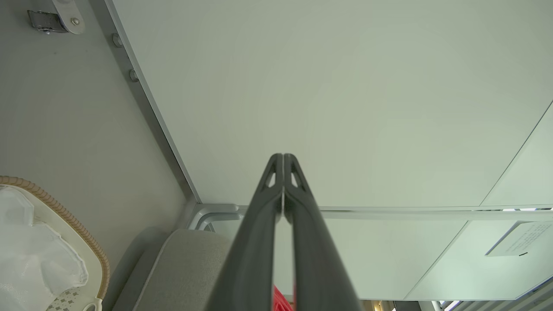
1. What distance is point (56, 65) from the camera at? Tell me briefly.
It's about 41.9 centimeters away.
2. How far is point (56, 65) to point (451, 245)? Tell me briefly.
Estimated: 145.0 centimeters.
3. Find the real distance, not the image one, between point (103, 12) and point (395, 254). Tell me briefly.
139.3 centimeters
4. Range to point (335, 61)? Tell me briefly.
51.6 centimeters from the camera.
